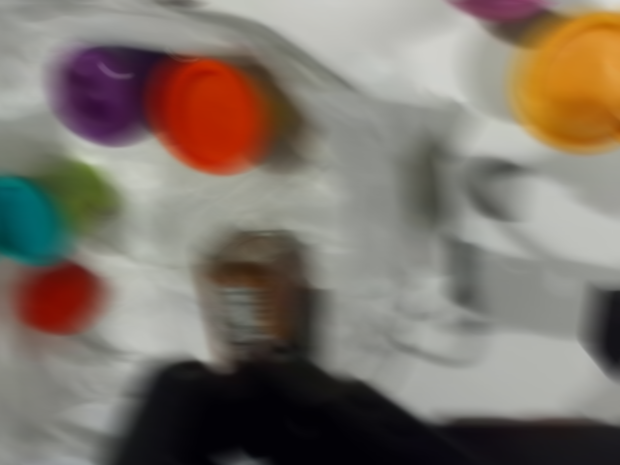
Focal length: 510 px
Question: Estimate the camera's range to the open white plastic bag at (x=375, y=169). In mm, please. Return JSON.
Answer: {"result_mm": 224}

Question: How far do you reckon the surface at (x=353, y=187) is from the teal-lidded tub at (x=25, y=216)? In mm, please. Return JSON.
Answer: {"result_mm": 184}

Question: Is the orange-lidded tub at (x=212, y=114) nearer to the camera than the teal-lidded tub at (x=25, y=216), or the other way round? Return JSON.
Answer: {"result": "orange-lidded tub"}

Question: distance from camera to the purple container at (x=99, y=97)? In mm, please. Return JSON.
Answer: {"result_mm": 246}

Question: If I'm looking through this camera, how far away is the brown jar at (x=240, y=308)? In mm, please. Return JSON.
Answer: {"result_mm": 284}

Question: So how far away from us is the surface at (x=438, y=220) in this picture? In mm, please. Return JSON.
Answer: {"result_mm": 275}

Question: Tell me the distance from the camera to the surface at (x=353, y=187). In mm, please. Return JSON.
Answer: {"result_mm": 247}

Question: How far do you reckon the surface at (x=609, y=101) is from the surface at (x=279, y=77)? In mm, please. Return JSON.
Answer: {"result_mm": 144}

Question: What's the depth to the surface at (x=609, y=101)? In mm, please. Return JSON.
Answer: {"result_mm": 182}

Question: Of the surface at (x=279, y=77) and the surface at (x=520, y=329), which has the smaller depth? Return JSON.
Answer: {"result": "surface at (x=279, y=77)"}

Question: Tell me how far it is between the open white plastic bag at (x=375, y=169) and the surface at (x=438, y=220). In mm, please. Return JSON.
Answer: {"result_mm": 70}

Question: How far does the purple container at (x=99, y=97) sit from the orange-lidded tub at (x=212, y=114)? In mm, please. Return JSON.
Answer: {"result_mm": 54}

